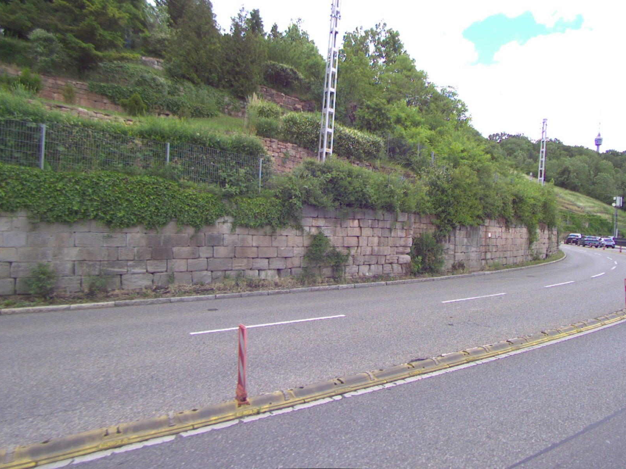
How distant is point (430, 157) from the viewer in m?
17.3

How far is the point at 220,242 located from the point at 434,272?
8349mm

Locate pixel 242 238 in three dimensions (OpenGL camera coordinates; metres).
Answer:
(-1.89, -0.10, -10.43)

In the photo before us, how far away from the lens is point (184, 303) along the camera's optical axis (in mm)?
8722

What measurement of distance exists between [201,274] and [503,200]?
15.6m

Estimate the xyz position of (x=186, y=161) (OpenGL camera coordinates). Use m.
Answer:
(-3.36, 1.87, -10.33)

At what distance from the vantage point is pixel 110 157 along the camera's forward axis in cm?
938

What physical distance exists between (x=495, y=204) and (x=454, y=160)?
314 centimetres

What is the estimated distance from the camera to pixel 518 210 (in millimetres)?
19797

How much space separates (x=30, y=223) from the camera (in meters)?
8.15

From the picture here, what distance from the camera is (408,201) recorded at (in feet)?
46.2

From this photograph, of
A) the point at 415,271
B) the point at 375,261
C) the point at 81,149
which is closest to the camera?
the point at 81,149

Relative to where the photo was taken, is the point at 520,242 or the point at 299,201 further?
the point at 520,242

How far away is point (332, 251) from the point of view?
1202 cm

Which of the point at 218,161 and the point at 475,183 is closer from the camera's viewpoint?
the point at 218,161

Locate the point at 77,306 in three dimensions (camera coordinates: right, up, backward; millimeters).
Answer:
(-4817, -1425, -8017)

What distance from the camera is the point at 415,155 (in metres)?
18.4

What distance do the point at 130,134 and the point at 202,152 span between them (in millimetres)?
1765

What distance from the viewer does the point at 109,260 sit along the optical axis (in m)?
8.81

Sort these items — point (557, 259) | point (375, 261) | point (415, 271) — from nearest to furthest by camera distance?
point (375, 261) < point (415, 271) < point (557, 259)

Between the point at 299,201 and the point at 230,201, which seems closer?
the point at 230,201

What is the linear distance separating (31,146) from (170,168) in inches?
113

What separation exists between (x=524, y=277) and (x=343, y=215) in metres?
7.77
